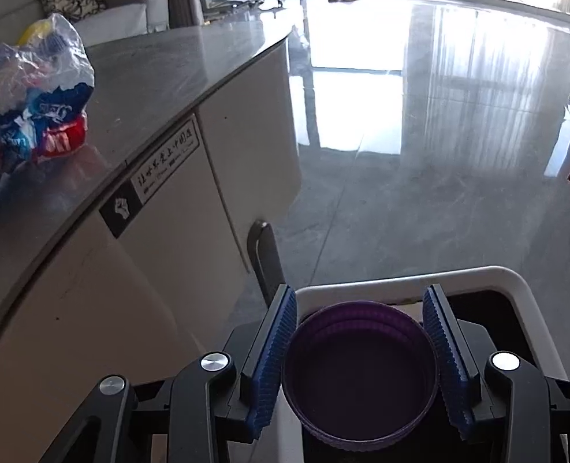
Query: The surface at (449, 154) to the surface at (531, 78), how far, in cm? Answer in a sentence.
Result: distance from the surface at (449, 154) to the surface at (531, 78) is roughly 86.1 centimetres
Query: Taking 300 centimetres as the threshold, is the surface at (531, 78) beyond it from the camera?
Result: No.
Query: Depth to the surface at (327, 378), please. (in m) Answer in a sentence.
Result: Measured from the camera, the surface at (327, 378) is 0.105 metres away.
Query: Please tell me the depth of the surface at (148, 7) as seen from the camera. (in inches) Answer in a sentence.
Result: From where the picture was taken, the surface at (148, 7) is about 61.0 inches away.
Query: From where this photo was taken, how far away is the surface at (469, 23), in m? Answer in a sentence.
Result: In this image, the depth of the surface at (469, 23) is roughly 1.894 metres.
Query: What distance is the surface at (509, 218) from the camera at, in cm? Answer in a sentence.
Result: The distance between the lens and the surface at (509, 218) is 64.9 centimetres.
